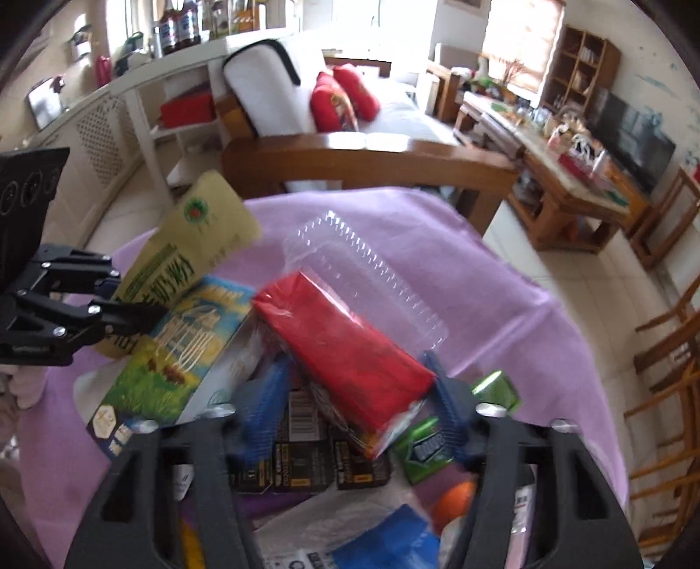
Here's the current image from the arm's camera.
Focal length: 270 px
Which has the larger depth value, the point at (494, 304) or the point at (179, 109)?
The point at (179, 109)

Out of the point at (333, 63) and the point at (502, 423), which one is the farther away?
The point at (333, 63)

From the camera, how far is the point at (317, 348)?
10.1 cm

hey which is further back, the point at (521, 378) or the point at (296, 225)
The point at (296, 225)

